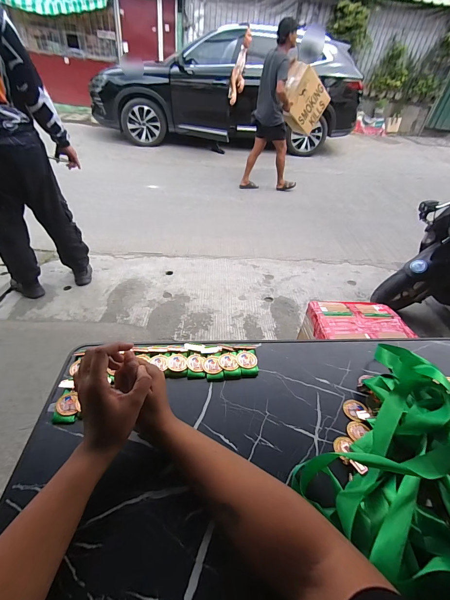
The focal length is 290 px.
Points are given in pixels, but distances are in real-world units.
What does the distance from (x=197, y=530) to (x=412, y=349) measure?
1.697 ft

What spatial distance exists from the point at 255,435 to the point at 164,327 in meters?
1.317

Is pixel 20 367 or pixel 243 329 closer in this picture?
pixel 20 367

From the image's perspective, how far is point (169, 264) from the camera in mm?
2245

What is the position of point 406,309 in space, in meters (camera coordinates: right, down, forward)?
(1.248, 0.069, 1.993)

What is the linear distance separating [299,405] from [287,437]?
5.9cm

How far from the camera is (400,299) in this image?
1845mm

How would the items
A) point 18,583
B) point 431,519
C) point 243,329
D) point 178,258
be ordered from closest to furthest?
point 18,583, point 431,519, point 243,329, point 178,258

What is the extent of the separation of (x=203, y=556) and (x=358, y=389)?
33.5cm

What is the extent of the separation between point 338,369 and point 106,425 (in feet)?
1.314

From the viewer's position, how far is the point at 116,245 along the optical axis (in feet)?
7.947

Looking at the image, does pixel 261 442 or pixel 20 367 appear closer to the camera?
pixel 261 442

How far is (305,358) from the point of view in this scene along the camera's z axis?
0.551 m

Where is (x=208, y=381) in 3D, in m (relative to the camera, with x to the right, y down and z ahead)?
(-0.028, 0.141, 0.498)

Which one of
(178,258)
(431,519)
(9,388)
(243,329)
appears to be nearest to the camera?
(431,519)

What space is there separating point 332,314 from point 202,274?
3.879 feet

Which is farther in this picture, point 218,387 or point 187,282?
point 187,282

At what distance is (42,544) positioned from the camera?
0.901 ft

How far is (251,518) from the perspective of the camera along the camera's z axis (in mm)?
300

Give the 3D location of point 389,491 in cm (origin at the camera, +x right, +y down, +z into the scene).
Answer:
(19.9, 23.2, 35.1)

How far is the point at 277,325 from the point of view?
5.699 feet

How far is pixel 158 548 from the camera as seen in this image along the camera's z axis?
0.321 metres

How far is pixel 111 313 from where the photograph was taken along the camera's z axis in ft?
5.742
